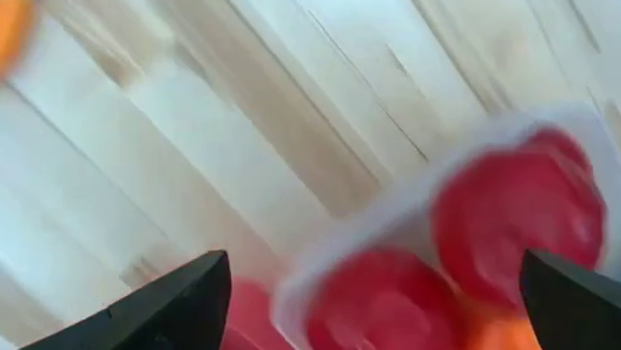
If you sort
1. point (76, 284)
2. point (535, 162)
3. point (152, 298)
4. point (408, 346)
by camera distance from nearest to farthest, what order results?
1. point (152, 298)
2. point (535, 162)
3. point (408, 346)
4. point (76, 284)

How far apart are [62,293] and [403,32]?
0.265 m

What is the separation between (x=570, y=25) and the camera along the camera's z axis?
0.252 metres

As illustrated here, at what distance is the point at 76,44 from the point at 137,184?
0.083 meters

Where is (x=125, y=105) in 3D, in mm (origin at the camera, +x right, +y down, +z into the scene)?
(-105, -39, 262)

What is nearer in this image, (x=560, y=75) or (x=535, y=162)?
(x=535, y=162)

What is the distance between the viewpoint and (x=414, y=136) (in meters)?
0.268

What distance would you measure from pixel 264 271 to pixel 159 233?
70 mm

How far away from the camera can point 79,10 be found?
0.248 meters

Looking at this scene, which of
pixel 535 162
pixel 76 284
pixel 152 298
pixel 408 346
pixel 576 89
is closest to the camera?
pixel 152 298

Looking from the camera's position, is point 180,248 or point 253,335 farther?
point 180,248

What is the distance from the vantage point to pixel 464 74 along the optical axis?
259mm

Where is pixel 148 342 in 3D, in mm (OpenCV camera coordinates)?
(-25, 26, 69)

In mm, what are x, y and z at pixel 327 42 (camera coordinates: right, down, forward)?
(10, -74, 254)

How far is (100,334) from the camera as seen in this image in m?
0.066

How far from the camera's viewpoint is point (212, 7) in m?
0.249

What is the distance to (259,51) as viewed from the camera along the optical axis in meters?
0.255

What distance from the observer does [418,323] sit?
0.195 m

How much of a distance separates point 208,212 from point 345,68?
0.391ft

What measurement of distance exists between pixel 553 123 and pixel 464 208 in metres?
0.133

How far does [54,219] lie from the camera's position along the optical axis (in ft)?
0.915

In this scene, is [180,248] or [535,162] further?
[180,248]

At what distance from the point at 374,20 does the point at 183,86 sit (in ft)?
0.370
